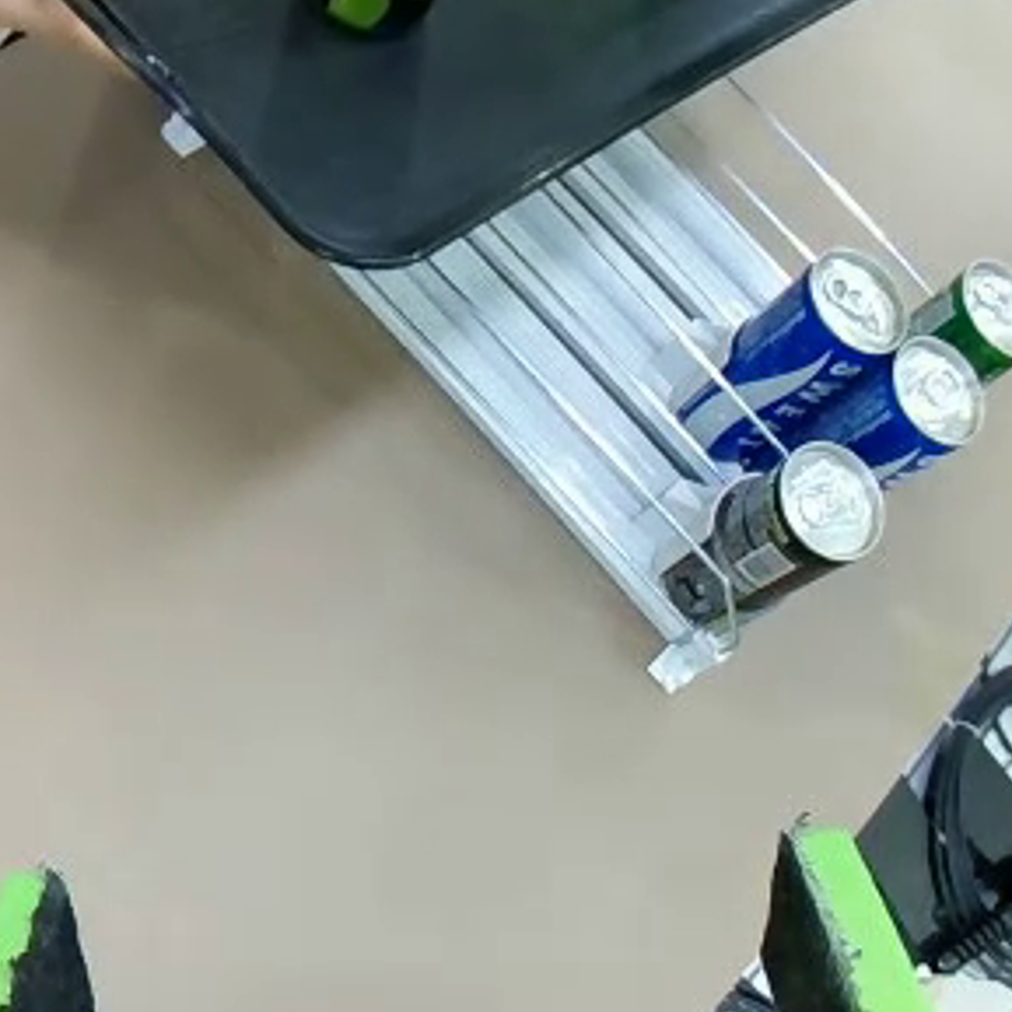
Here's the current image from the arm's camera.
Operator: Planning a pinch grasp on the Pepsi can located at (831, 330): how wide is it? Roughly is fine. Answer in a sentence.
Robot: It measures about 5 centimetres.
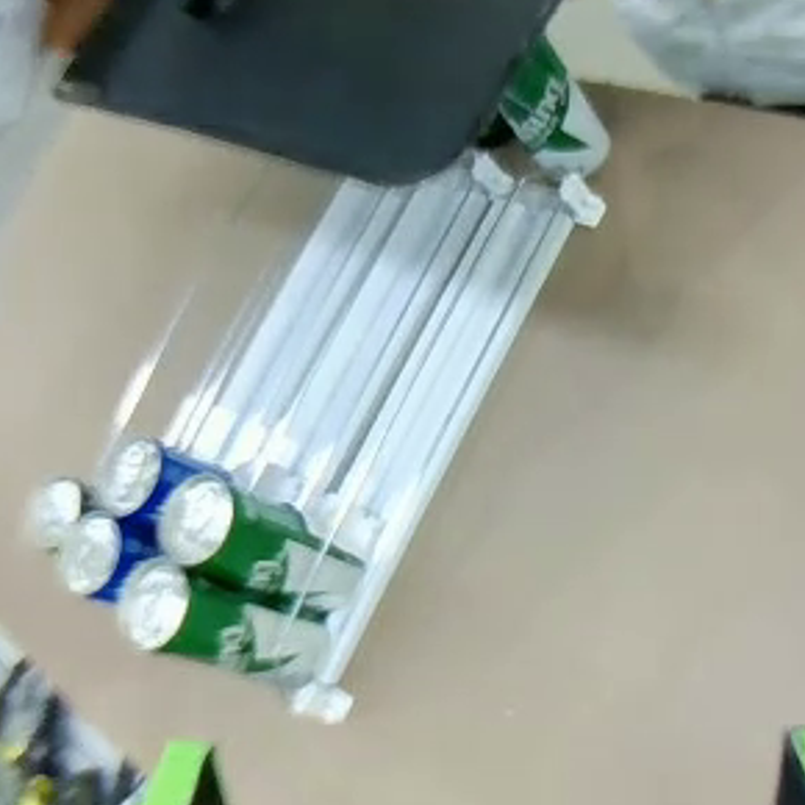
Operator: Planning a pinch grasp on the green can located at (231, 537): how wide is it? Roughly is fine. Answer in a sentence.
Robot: It measures about 5 centimetres.
